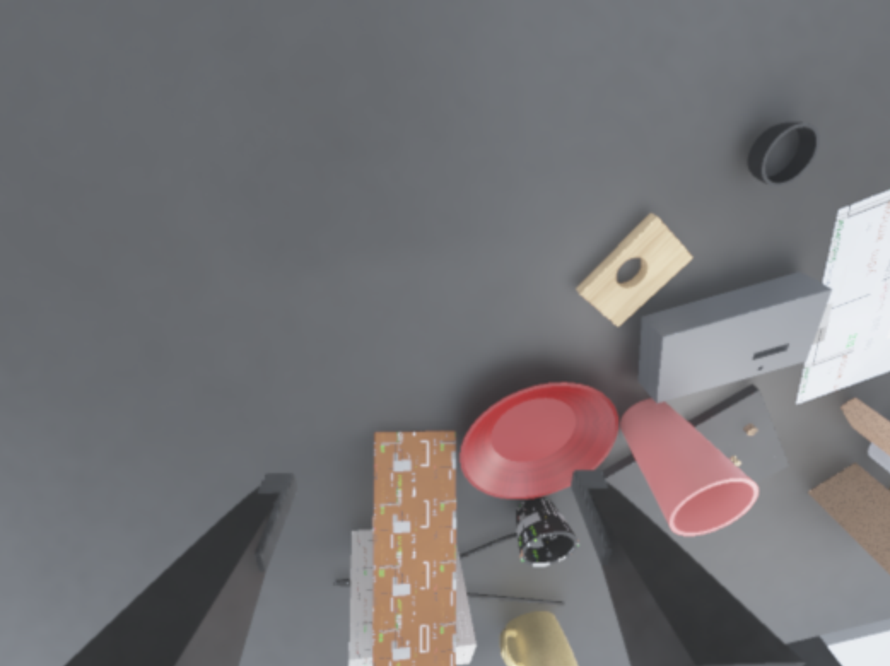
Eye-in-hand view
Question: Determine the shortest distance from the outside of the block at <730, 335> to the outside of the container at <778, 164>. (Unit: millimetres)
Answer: 85

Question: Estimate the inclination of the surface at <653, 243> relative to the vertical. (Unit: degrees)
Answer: 90

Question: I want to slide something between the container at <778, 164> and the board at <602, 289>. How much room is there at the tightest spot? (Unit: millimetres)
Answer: 57

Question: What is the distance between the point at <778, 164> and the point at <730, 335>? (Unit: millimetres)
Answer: 118

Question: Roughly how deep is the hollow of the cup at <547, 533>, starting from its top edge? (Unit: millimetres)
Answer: 40

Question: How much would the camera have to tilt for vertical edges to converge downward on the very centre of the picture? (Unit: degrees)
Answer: 33

